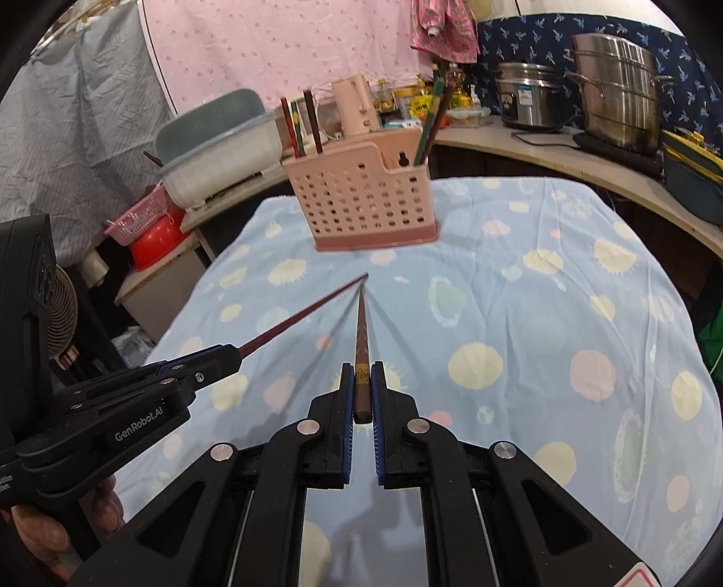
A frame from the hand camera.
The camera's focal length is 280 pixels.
The spot at (207, 96) — depth?
A: 70.5 centimetres
B: 40.7 centimetres
A
Measure the straight-line distance from the spot at (145, 414) to the spot at (207, 96).
A: 239.3 centimetres
B: 114.3 centimetres
B
What's the depth to the spot at (468, 289)?
A: 93.1 centimetres
B: 27.9 centimetres
C: 169.9 centimetres
D: 51.0 centimetres
B
How far away does the spot at (586, 205) sit from the point where this was shot?
A: 32.2 centimetres
B: 20.8 centimetres
C: 13.4 centimetres
D: 49.9 centimetres
A
Could you tell me how far apart the spot at (315, 228) and the spot at (185, 207) really are?
A: 60.4 centimetres
B: 110.5 centimetres
A
how far away is the spot at (315, 228) from the camera in this shot
A: 66.5 centimetres
B: 110.3 centimetres
C: 182.8 centimetres
D: 40.1 centimetres
D
How far is the spot at (468, 289) located from the spot at (586, 205)?
A: 62.9 centimetres
B: 13.2 centimetres
C: 6.0 centimetres
D: 28.8 centimetres
D
Give me the depth of the spot at (185, 207).
A: 70.9 centimetres
B: 37.6 centimetres
A
